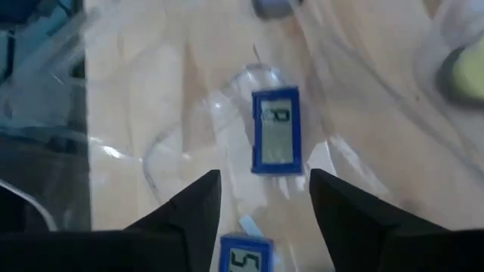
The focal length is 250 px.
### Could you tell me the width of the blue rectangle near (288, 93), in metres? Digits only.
0.032

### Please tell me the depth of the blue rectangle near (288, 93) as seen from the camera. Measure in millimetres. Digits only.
176

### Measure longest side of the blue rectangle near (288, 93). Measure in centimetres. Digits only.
6.1

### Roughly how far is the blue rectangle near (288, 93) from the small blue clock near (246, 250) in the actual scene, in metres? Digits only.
0.111

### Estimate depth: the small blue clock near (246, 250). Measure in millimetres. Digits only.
159

